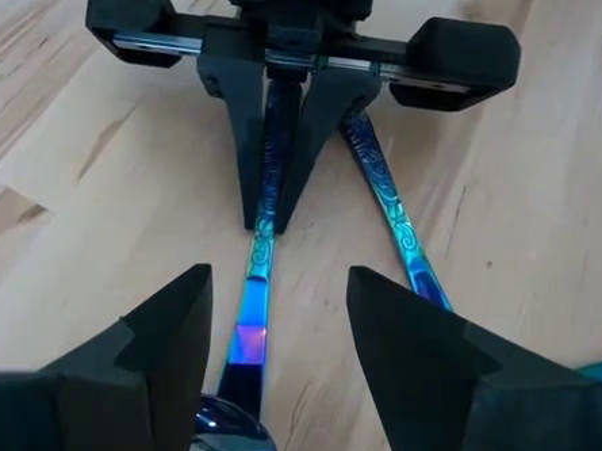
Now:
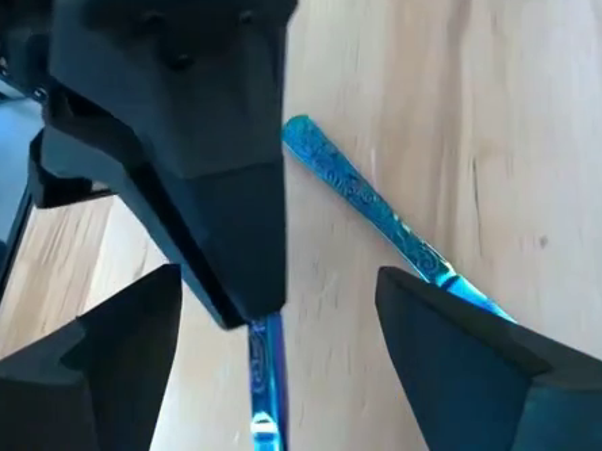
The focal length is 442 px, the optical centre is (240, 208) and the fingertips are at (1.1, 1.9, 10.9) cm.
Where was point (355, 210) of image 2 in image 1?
[362, 173]
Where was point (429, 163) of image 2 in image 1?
[433, 168]
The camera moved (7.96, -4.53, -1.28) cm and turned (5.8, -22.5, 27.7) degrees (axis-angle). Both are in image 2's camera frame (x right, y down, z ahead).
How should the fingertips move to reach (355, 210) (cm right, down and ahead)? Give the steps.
Same point in image 1: (362, 173)
Lens distortion: small
With the camera's turn undone = (362, 173) rotated by (-5.8, 22.5, -27.7) degrees = (545, 104)
Parallax in x = 545 - 355 = 190 px
Pixels from centre = 545 - 240 = 305 px
Depth = (focal length * move right - pixels from centre * move ahead) / parallax = (442 * 7.96 - 305 * (-1.28)) / 190 = (3518.32 - (-390.4)) / 190 = 3908.72 / 190 = 20.6 cm
Right of the camera = (x - centre x) * depth / focal length = (355 - 240) * 20.6 / 442 = 5.4 cm
Down from the camera = (y - centre y) * depth / focal length = (210 - 208) * 20.6 / 442 = 0.1 cm
From the fingertips = (right, down, depth) - fingertips = (5.4, 0.1, 20.6) - (1.1, 1.9, 10.9) = (4.3, -1.8, 9.7) cm
Would closing now pinch that exact spot? no
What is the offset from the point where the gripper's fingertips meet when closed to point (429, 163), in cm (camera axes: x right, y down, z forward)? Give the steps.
Same point in image 1: (433, 168)
Lens distortion: small
With the camera's turn undone = (433, 168) rotated by (-5.8, 22.5, -27.7) degrees = (637, 49)
Parallax in x = 637 - 429 = 208 px
Pixels from centre = 637 - 240 = 397 px
Depth = (focal length * move right - pixels from centre * move ahead) / parallax = (442 * 7.96 - 397 * (-1.28)) / 208 = (3518.32 - (-508.16)) / 208 = 4026.48 / 208 = 19.4 cm
Right of the camera = (x - centre x) * depth / focal length = (429 - 240) * 19.4 / 442 = 8.3 cm
Down from the camera = (y - centre y) * depth / focal length = (163 - 208) * 19.4 / 442 = -2.0 cm
From the fingertips = (right, down, depth) - fingertips = (8.3, -2.0, 19.4) - (1.1, 1.9, 10.9) = (7.2, -3.9, 8.5) cm
Would closing now pinch that exact spot? no
